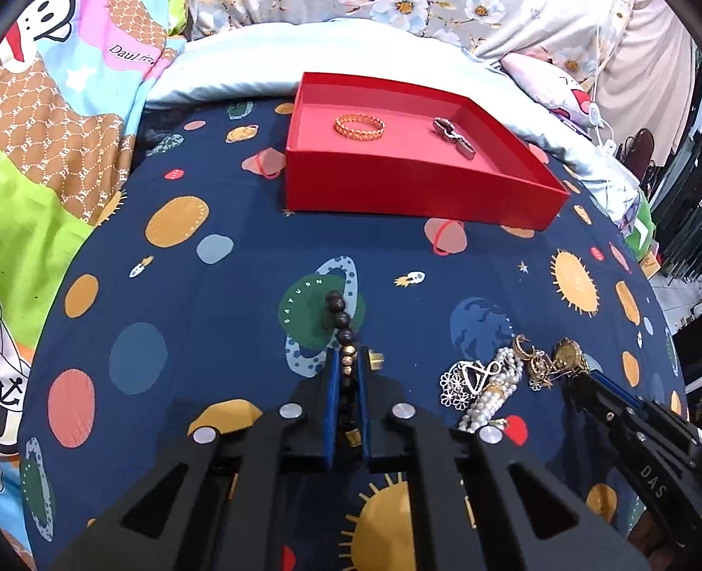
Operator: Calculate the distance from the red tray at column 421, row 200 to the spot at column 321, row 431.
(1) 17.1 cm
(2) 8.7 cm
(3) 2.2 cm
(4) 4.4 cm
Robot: 1
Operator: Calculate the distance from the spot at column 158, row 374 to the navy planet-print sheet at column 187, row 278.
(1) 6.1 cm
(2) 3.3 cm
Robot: 1
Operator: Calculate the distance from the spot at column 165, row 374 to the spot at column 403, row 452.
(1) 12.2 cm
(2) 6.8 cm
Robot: 1
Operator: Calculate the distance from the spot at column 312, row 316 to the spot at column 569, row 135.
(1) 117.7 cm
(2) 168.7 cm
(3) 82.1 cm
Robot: 3
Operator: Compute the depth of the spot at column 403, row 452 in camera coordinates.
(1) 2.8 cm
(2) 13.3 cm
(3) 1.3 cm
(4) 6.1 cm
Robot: 4
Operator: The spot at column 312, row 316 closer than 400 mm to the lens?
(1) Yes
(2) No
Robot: 1
